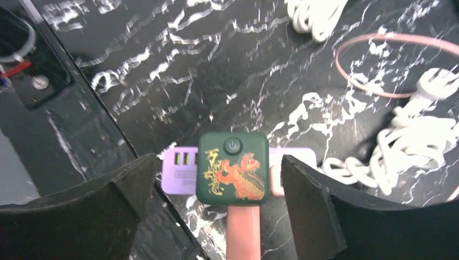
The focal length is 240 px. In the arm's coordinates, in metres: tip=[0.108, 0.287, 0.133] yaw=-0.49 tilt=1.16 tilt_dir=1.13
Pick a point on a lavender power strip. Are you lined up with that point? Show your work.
Lavender power strip: pixel (179, 162)
Where the gripper would land if lowered vertically: (223, 167)
Offset right in the image ~ -0.054 m
Offset up in the image ~ 0.013 m
Image right, in the arm's axes = (cos(yaw), sin(yaw)) = (cos(-0.49), sin(-0.49)) = (0.882, -0.471)
Image up, in the arm's axes = (-sin(yaw), cos(yaw)) = (0.471, 0.882)
Move = offset right * image right + offset up * image up = -0.054 * (0.882, -0.471) + 0.013 * (0.471, 0.882) = (-0.042, 0.037) m
Target = tip + move = (0.108, 0.287) + (-0.042, 0.037) = (0.066, 0.324) m
Length of the move = sqrt((-0.042)**2 + 0.037**2) = 0.056 m
Lined up (within 0.02 m)? 0.056 >= 0.02, so no
